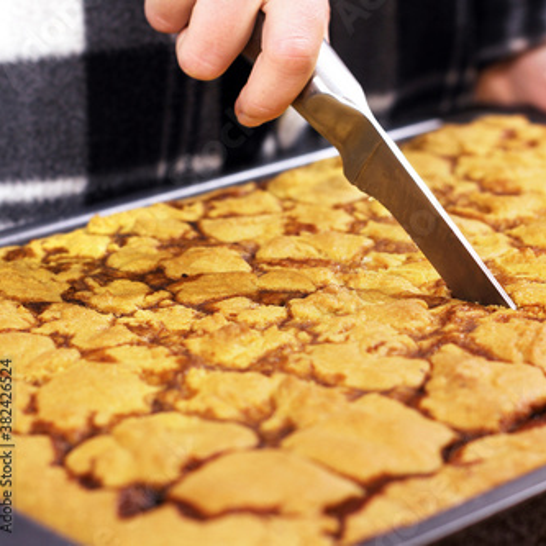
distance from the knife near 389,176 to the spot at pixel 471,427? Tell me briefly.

Looks like 12.7 cm.

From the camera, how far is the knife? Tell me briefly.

59.1 cm from the camera.

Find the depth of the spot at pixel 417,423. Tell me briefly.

Around 51.2 cm.

